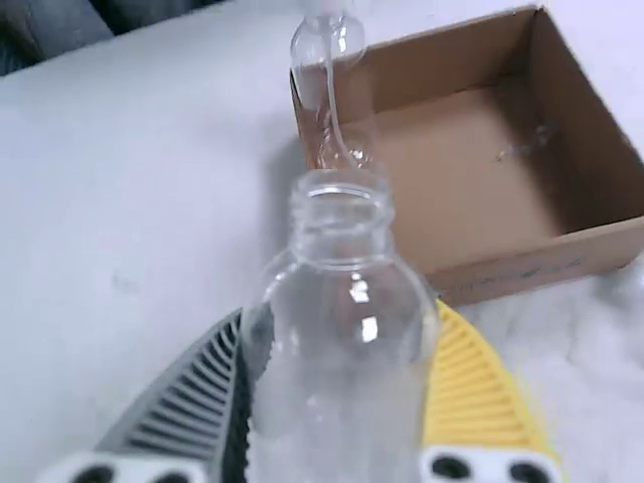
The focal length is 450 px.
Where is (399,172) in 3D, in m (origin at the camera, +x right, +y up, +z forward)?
(0.053, 0.047, 0.309)

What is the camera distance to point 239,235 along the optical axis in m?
0.308

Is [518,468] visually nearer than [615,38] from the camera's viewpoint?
Yes

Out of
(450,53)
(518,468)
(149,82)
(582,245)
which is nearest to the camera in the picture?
(518,468)

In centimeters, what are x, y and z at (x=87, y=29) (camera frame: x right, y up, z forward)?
(-22.5, 20.3, 43.6)

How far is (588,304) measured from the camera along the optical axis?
24.6cm

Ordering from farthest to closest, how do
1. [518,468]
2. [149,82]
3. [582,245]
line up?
1. [149,82]
2. [582,245]
3. [518,468]

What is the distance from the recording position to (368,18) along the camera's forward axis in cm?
40.0

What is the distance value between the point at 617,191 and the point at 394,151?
136 mm

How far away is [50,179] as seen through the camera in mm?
366

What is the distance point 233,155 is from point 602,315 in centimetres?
26.2

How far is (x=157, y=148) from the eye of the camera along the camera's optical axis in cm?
36.4

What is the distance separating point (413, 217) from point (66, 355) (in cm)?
23.2

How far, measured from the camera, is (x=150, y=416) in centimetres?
10.7

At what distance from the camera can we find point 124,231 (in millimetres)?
325

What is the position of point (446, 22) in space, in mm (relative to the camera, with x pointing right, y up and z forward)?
(104, 183, 381)

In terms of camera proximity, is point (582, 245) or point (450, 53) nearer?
point (582, 245)

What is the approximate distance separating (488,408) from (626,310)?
0.180 metres

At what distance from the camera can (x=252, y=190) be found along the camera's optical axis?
32.6 cm

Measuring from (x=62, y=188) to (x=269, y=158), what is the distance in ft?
0.545

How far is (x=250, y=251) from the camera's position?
300mm

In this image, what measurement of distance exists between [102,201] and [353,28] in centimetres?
22.3

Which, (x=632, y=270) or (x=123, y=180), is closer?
(x=632, y=270)
